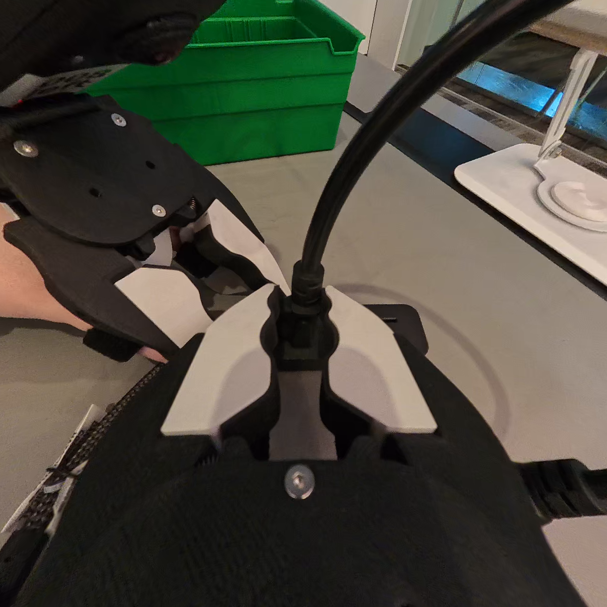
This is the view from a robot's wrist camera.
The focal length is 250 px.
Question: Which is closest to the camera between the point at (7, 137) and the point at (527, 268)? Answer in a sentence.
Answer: In the comparison between the point at (7, 137) and the point at (527, 268), the closer to the camera is the point at (7, 137).

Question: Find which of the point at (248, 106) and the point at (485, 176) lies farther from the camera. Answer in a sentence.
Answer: As for the point at (248, 106) and the point at (485, 176), the farther away is the point at (485, 176).

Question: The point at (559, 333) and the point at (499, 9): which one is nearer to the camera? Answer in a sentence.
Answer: The point at (559, 333) and the point at (499, 9) differ in depth, and the closer of them is the point at (499, 9).

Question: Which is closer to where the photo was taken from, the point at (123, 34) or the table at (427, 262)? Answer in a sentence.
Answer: From the camera's viewpoint, the closer of the point at (123, 34) and the table at (427, 262) is the point at (123, 34).

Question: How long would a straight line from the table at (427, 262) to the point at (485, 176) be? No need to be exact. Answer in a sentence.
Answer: The 3D distance between the table at (427, 262) and the point at (485, 176) comes to 16 cm.

